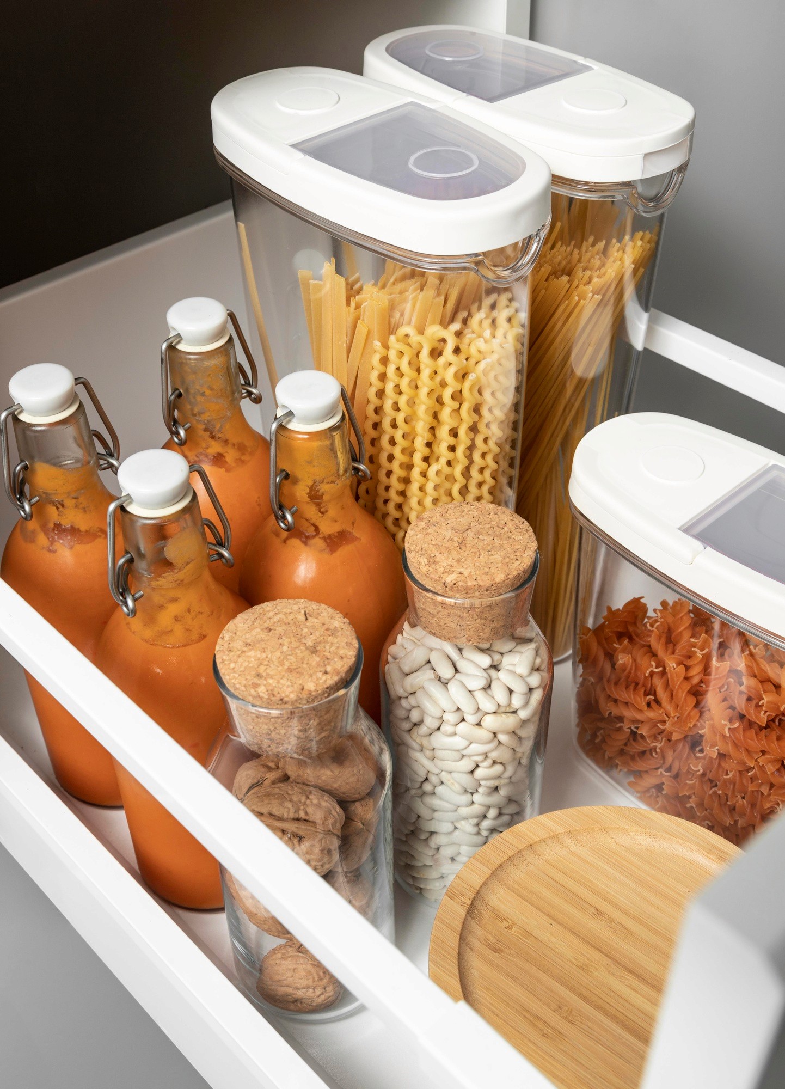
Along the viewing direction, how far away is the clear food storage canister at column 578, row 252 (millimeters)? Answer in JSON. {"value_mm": 799}
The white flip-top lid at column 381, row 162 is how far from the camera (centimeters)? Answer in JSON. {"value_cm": 73.5}
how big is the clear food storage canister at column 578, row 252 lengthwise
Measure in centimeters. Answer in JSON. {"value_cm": 30.8}
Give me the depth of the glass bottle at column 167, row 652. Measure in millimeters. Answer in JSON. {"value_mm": 691}
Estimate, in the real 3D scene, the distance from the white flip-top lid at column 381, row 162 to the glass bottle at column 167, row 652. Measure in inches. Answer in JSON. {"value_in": 9.8}
